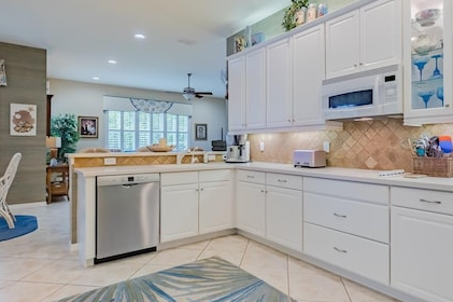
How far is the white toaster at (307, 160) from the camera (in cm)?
332.2
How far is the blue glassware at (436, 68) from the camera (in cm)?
233.4
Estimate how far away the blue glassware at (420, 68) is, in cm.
241.8
